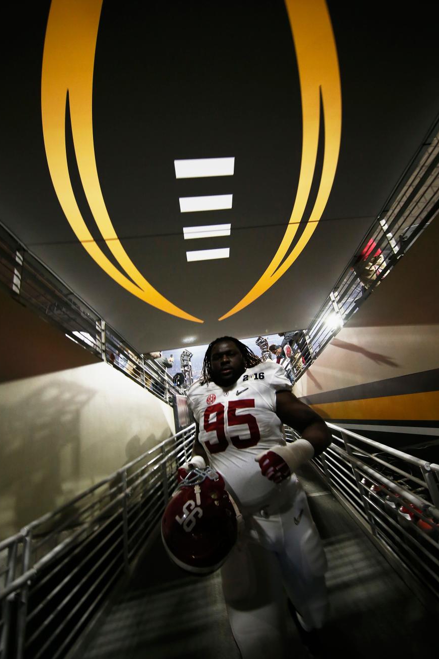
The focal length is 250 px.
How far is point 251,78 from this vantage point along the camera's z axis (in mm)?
2285

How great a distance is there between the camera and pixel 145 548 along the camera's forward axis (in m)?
2.93

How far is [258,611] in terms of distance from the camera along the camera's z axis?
1.10 metres

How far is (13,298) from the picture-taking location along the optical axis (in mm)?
2688

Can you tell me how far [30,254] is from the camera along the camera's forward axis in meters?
3.67

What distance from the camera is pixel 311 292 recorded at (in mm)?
5704

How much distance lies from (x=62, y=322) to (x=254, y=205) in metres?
3.57

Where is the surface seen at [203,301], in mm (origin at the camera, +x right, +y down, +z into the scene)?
(-337, -572, 5421)

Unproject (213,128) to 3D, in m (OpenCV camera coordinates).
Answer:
(-0.06, -1.98, 2.58)

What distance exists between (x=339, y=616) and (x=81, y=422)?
3.43 meters

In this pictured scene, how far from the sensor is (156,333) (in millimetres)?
6483

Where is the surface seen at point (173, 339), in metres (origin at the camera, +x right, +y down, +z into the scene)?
(-1.24, 0.29, 6.94)

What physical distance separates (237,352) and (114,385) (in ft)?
11.8

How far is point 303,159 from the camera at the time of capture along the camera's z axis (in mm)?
2966

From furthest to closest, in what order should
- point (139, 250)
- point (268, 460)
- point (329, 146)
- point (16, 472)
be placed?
point (139, 250) → point (329, 146) → point (16, 472) → point (268, 460)

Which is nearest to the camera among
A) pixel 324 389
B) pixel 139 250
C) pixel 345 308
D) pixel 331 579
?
pixel 331 579

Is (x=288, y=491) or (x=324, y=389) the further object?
(x=324, y=389)

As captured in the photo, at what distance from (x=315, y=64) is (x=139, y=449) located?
6042 millimetres

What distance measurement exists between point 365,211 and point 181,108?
2840 millimetres

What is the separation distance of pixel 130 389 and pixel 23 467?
2.84 m

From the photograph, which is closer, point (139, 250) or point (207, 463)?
point (207, 463)

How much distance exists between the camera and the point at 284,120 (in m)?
2.60

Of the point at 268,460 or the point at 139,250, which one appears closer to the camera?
the point at 268,460
